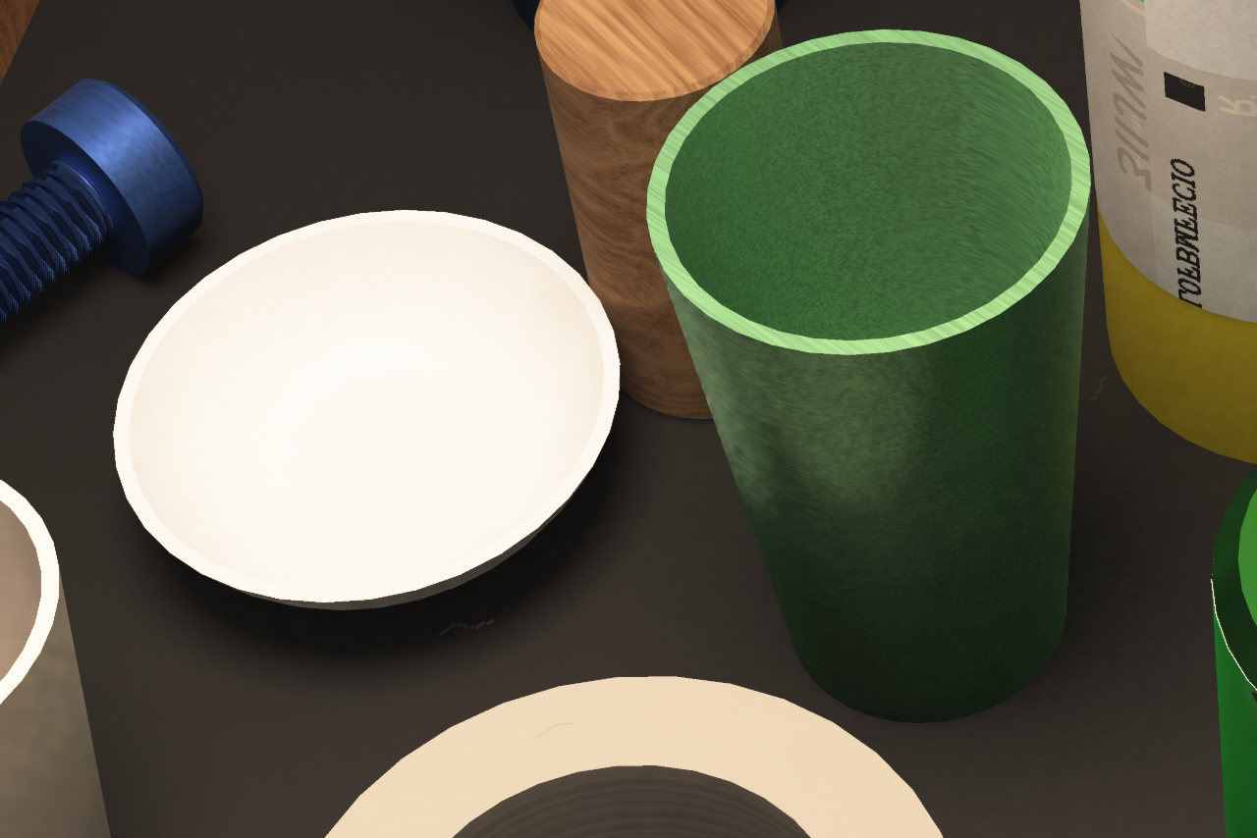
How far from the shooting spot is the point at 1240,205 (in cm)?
72.4

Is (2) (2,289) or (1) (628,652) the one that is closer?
(1) (628,652)

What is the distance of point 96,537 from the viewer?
2.643 ft

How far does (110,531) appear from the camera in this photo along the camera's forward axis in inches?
31.74

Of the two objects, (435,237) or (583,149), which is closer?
(583,149)

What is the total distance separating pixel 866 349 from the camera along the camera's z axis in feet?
2.158

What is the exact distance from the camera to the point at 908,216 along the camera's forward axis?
72.8cm

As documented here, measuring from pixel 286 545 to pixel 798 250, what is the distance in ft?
0.412

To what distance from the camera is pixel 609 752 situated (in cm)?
69.5

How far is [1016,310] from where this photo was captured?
0.662 m

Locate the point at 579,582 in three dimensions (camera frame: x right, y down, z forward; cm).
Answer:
(-0.9, 3.1, 78.2)

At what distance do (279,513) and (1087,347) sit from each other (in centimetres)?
15.8

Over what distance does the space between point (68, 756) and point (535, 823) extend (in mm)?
80

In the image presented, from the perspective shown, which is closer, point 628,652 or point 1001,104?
point 1001,104

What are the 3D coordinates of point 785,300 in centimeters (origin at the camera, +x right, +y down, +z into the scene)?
(2.7, -2.1, 73.4)

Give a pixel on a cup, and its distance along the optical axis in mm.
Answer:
(907,433), 675 mm

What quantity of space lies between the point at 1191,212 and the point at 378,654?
0.171 m

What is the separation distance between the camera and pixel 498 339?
0.811 meters
